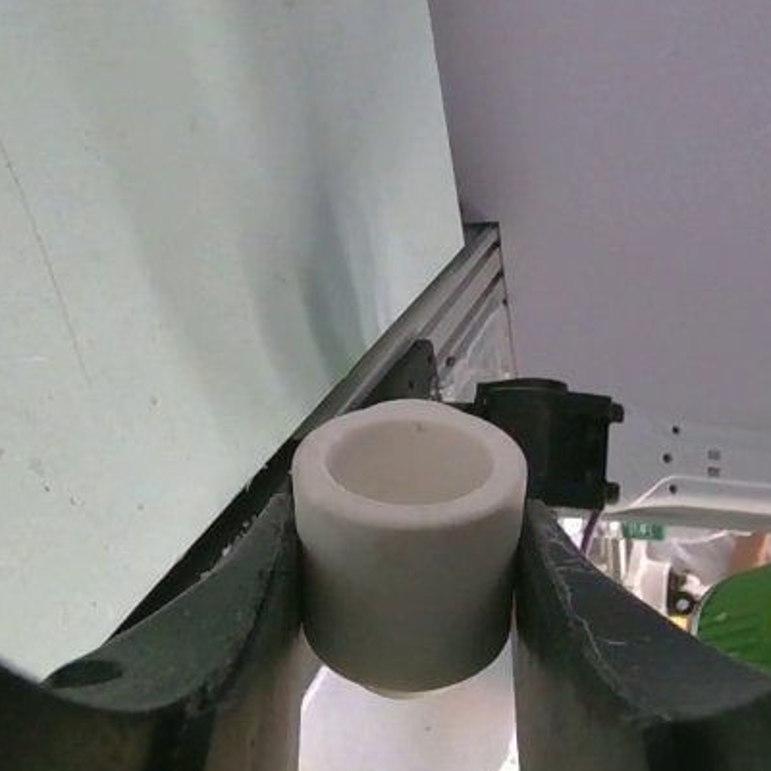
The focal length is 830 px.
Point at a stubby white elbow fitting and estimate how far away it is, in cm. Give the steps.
Location: (409, 471)
Edge pixels: (409, 401), (409, 692)
Size in pixels = 692 - 401 = 291 px
Real size ≈ 4.4 cm
Distance from the camera = focal length * real size / size in pixels = 830 * 4.4 / 291 = 12.5 cm
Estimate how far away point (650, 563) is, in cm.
149.7
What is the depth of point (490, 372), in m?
0.778
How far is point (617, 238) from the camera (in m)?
0.744
